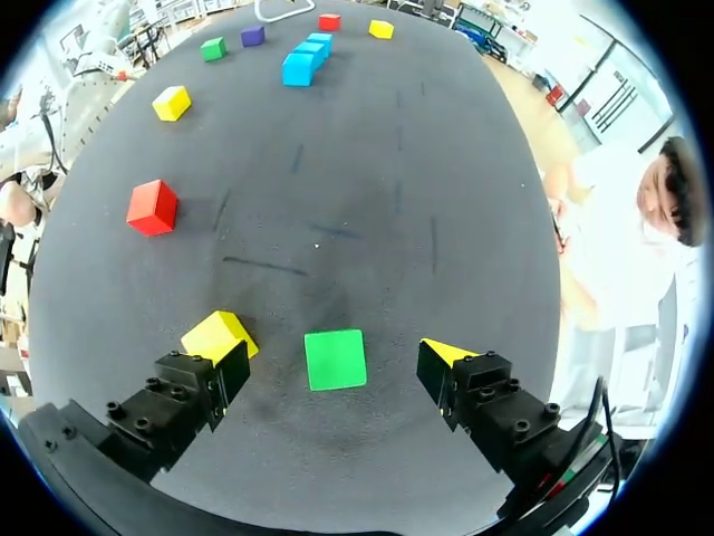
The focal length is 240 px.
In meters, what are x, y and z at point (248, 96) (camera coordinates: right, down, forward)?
(-0.101, -0.176, 0.195)

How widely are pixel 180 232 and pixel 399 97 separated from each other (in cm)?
25.9

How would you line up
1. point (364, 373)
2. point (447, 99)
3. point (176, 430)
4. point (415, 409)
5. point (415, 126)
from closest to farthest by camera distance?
point (176, 430)
point (364, 373)
point (415, 409)
point (415, 126)
point (447, 99)

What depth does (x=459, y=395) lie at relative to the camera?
62mm

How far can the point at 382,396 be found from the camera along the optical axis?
0.442 ft

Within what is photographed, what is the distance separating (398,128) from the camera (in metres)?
0.200

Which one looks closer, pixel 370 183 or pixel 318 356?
pixel 318 356

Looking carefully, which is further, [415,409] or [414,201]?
[414,201]

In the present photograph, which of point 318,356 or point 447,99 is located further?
point 447,99

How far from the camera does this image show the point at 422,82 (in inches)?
9.34

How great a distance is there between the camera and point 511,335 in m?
0.156

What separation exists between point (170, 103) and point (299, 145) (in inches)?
6.25

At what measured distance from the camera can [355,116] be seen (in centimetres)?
19.8

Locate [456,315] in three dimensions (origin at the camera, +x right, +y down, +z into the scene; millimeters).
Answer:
(85, 41, 156)

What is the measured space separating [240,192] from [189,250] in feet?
0.191

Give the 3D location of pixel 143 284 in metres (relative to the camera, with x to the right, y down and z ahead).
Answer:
(-0.152, 0.019, 0.133)

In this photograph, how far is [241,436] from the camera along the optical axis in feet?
0.378

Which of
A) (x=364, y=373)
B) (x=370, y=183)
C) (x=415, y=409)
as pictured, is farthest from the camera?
(x=370, y=183)

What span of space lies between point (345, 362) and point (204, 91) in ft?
1.046

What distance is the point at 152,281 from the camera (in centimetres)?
13.5

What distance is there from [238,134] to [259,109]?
38mm

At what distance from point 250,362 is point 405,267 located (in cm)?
12.2

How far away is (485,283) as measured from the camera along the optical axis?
16.6 cm
